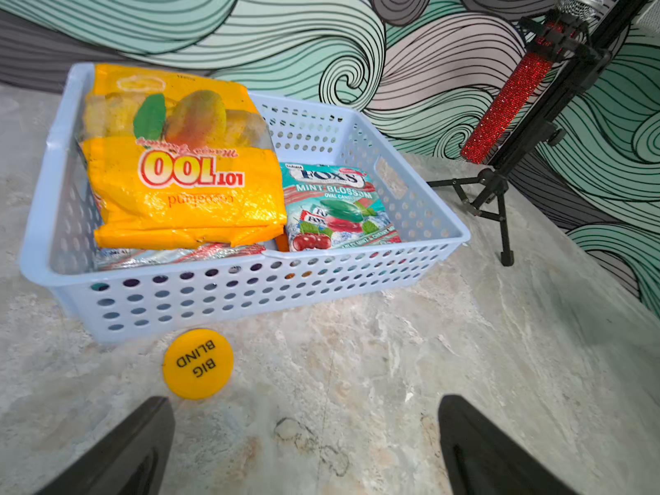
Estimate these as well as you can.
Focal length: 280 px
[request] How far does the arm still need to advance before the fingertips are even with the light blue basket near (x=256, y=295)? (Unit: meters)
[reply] 0.121 m
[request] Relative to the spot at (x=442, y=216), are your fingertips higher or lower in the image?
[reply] lower
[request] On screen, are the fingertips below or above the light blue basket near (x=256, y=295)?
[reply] below
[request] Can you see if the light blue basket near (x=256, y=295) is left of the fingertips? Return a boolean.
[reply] true
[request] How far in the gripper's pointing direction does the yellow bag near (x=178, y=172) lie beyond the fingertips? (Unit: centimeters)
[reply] 13.6 cm
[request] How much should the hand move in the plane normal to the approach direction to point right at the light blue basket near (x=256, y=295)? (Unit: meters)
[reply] 0.038 m left, 0.042 m down
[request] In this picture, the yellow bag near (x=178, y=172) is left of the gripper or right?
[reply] left
